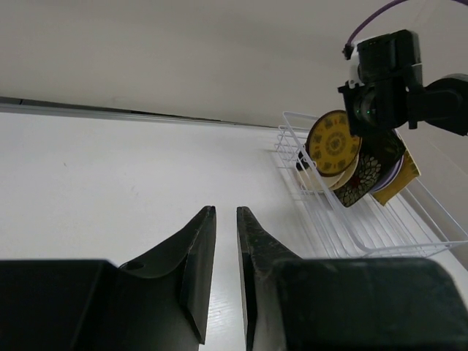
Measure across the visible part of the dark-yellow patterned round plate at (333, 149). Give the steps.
Physical size ≈ 12.4 cm
Edge pixels: (319, 119), (347, 167)
Size in pixels = √((347 − 319)² + (167 − 119)²) = 56 px
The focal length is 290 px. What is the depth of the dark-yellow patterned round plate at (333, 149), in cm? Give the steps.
Depth = focal length × physical size ÷ size in pixels = 290 × 12.4 ÷ 56 = 64.2 cm
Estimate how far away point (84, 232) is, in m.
0.440
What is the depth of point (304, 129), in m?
0.942
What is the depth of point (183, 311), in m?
0.071
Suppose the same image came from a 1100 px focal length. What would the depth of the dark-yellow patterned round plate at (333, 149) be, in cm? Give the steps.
Depth = focal length × physical size ÷ size in pixels = 1100 × 12.4 ÷ 56 = 243.6 cm
